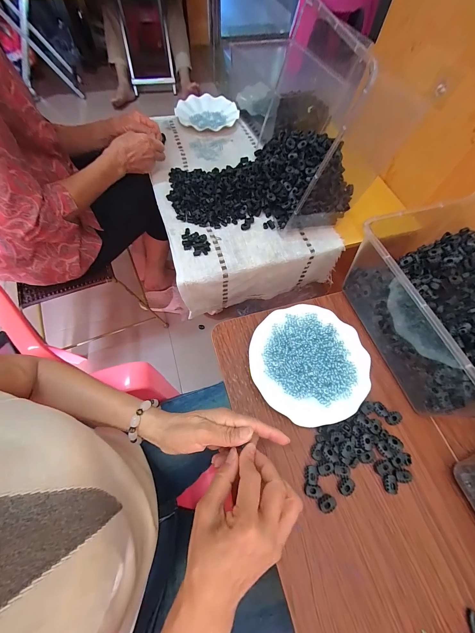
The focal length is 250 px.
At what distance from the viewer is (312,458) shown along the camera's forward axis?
0.352 meters

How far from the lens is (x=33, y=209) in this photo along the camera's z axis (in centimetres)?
43.3

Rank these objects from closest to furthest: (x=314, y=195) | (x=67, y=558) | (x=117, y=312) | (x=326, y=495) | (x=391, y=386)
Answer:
(x=67, y=558) < (x=326, y=495) < (x=391, y=386) < (x=314, y=195) < (x=117, y=312)

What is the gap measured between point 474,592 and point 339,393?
0.256 m

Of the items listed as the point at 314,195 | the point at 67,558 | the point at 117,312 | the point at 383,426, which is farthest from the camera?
the point at 117,312

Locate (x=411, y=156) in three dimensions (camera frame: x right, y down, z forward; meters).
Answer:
(0.404, -0.372, 0.590)

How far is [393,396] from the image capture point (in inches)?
15.66

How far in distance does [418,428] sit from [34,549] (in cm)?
45.9

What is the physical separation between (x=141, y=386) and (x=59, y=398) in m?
0.131

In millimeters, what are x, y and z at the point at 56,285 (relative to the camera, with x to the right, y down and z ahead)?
(-455, -78, 640)

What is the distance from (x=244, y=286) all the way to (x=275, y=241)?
4.70 inches

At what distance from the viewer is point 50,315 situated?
0.916 m

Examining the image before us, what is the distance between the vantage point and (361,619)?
0.286 metres

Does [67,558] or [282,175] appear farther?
[282,175]

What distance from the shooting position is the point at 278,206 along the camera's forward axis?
56.7 cm

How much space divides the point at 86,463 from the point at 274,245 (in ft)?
1.587

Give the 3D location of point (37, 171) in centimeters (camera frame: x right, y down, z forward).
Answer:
(-39.2, -28.5, 49.9)

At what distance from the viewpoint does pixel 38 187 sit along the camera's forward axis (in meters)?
0.435

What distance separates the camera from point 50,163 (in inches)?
20.22

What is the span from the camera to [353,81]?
1.766 ft

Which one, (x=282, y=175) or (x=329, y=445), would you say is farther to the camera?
(x=282, y=175)

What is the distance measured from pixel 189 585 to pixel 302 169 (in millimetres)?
671

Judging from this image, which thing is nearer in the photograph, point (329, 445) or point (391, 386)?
point (329, 445)
